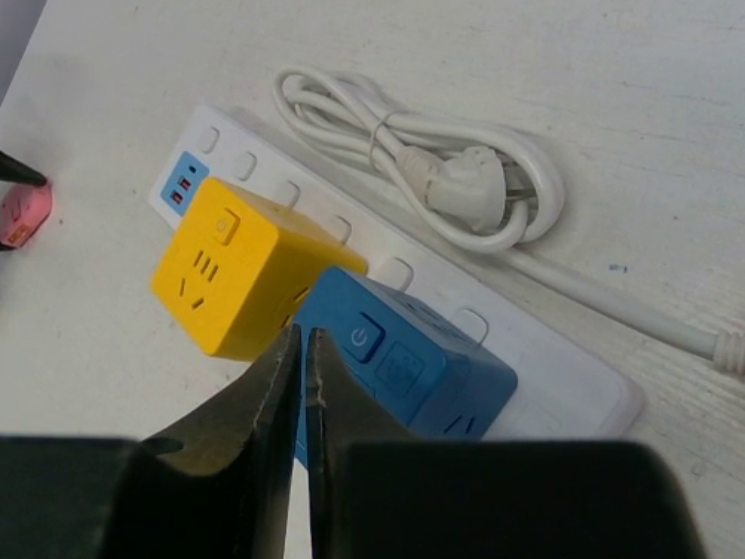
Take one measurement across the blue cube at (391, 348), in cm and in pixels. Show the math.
Actual size ≈ 7.9 cm
Endpoints: (311, 291), (492, 420)
Size in the image = sqrt((492 - 311)^2 + (420 - 291)^2) = 222 px
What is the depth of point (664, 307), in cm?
21.5
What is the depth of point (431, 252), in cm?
24.9
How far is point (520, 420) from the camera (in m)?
0.209
